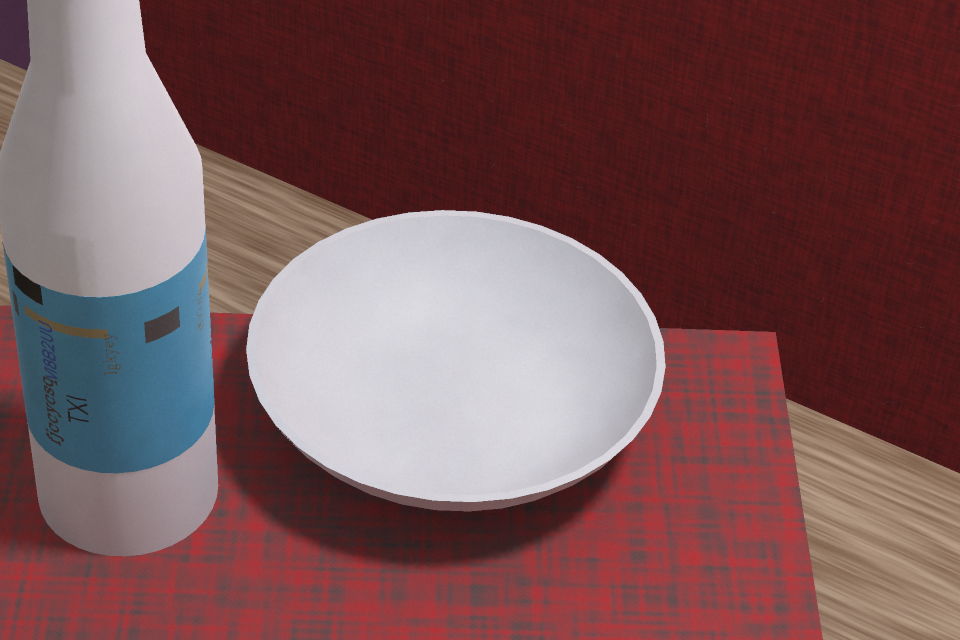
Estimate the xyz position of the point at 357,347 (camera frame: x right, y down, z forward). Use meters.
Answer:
(-0.044, 0.010, 0.758)

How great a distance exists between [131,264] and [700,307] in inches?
27.05

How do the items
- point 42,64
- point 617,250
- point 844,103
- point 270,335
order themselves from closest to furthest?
1. point 42,64
2. point 270,335
3. point 844,103
4. point 617,250

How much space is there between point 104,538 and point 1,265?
15.1 centimetres

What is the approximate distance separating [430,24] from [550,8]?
8.7 cm

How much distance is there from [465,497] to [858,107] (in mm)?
510

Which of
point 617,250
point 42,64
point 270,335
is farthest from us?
point 617,250

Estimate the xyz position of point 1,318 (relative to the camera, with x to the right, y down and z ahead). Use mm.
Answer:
(-174, -1, 769)

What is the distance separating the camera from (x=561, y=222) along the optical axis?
4.174 ft

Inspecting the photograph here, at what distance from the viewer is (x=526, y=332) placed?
0.767m

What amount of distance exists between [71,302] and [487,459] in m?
0.172

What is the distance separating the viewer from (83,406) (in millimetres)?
643

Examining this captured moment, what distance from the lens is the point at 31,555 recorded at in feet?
2.258

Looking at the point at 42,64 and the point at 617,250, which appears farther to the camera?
the point at 617,250

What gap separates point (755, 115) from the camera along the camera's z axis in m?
1.147

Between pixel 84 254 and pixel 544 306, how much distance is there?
0.216 m

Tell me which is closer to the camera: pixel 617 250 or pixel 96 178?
pixel 96 178

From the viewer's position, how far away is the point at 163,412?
0.652 meters

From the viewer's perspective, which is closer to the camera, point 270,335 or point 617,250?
point 270,335

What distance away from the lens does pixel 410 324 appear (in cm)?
76.8

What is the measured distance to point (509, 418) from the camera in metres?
0.739

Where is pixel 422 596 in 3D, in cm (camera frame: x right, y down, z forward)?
(-1.9, 9.0, 68.4)

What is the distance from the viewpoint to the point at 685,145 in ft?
3.889
